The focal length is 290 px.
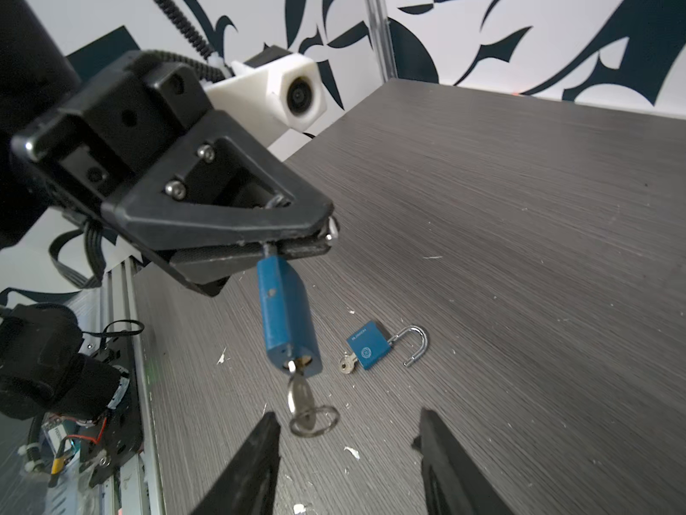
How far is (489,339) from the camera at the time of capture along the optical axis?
0.893 ft

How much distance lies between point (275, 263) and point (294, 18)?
26.65 inches

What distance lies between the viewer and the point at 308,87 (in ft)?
0.60

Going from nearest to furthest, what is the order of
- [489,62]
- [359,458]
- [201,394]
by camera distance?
[359,458], [201,394], [489,62]

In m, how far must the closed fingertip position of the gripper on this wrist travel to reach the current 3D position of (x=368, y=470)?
0.19

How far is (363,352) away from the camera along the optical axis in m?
0.29

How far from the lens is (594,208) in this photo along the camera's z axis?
1.038ft

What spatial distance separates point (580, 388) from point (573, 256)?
5.06 inches

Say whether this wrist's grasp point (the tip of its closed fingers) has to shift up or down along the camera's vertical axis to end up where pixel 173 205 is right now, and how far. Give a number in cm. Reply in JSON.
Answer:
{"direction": "up", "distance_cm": 7.0}

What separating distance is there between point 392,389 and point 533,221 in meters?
0.24

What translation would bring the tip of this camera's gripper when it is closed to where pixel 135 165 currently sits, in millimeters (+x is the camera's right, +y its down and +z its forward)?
(-88, -88, 30)

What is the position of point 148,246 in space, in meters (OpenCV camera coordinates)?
(-0.080, -0.004, 0.122)

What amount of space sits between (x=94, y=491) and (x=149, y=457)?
63 mm

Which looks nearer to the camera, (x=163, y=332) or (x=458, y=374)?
(x=458, y=374)

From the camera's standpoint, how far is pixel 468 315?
294 millimetres

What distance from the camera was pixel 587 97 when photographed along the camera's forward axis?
17.74 inches

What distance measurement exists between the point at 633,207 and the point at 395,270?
0.26 meters

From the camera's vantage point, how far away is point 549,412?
0.22m

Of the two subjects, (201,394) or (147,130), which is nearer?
(147,130)

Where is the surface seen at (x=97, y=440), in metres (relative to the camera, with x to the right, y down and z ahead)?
(-0.289, 0.202, 0.344)

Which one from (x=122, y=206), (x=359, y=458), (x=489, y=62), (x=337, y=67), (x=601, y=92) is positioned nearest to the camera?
(x=122, y=206)

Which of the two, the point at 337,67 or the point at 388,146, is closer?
the point at 388,146

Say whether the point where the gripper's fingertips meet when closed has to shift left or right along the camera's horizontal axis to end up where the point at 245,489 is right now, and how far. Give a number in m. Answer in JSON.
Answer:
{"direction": "left", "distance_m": 0.025}

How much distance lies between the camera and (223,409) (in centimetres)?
33.0

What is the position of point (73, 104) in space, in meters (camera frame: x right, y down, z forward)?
(-0.100, -0.054, 0.111)

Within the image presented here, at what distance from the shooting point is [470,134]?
0.47 metres

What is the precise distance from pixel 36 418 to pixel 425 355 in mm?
515
